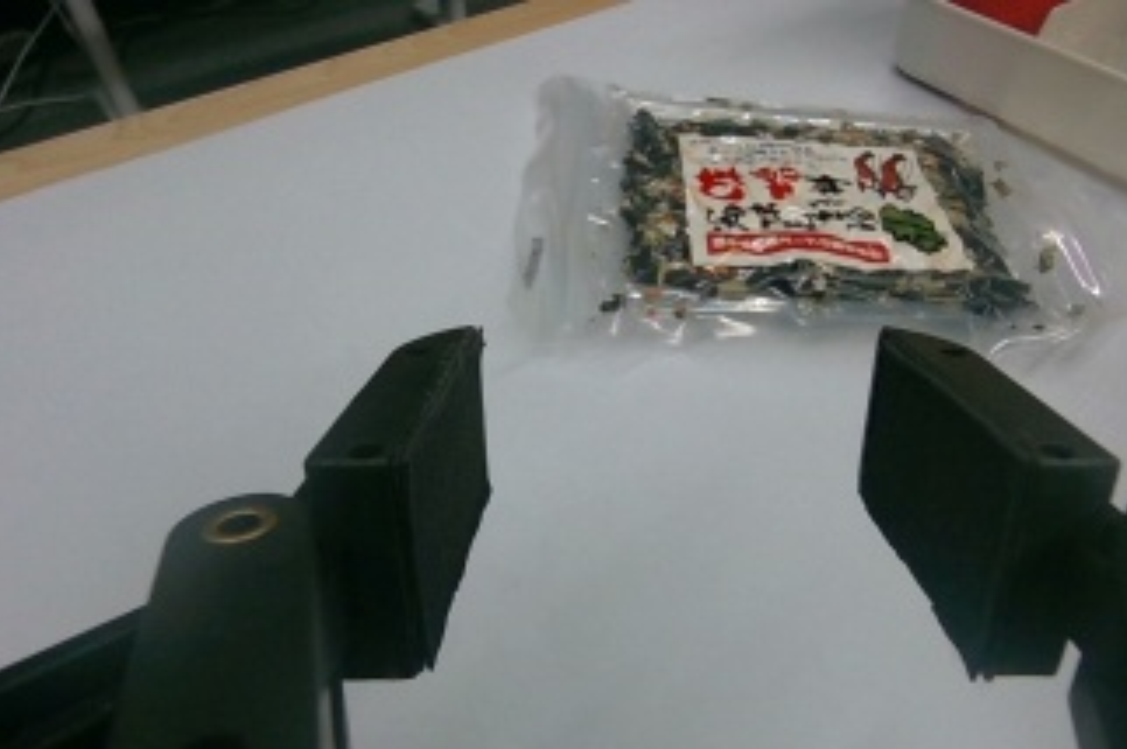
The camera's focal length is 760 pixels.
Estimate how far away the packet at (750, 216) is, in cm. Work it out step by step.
Physical span ≈ 25.6 cm
Edge pixels: (523, 204), (1075, 235)
Apparent span = √((1075 - 523)² + (235 - 204)²) = 553 px
Distance = focal length × physical span / apparent span = 760 × 25.6 / 553 = 35.2 cm
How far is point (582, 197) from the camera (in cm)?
33.5
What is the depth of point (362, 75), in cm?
42.6
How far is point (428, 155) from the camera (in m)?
0.372
